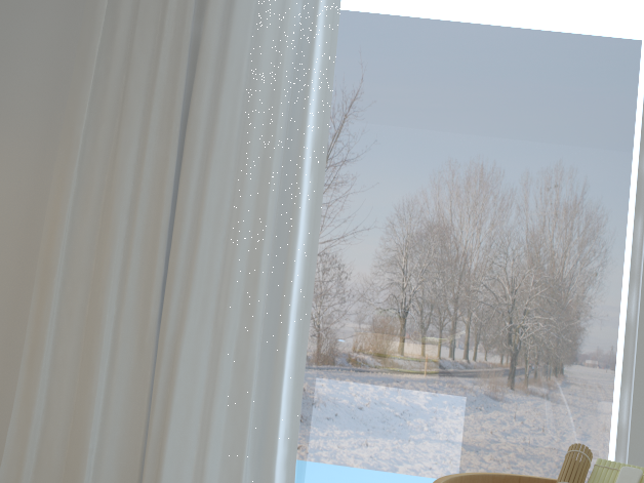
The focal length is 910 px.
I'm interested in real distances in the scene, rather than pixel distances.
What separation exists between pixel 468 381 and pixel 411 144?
0.68 meters

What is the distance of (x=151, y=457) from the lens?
2.37m

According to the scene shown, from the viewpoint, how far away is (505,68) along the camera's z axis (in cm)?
262

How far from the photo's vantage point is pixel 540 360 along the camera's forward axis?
8.53ft

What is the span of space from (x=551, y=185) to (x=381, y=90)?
55cm

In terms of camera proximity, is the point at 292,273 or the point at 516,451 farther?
the point at 516,451

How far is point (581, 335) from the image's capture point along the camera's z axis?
2.60 metres

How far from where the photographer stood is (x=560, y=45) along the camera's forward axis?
262cm

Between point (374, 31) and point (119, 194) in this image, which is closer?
point (119, 194)

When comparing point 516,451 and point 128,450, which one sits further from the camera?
point 516,451

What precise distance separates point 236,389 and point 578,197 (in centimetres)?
110

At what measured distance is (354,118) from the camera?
2.62 metres

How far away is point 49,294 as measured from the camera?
2.42m

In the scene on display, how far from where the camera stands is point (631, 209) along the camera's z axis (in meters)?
2.61

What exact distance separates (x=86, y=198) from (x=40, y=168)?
0.61 feet

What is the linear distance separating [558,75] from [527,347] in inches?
30.6

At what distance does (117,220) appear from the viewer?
2420mm

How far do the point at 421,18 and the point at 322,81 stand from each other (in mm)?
376

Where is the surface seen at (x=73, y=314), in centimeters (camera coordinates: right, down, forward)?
(-67, 20, 243)

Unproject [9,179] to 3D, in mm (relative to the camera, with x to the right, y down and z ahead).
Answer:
(-882, -173, 2514)

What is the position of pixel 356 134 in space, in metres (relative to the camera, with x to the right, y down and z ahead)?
(0.10, -0.31, 2.62)
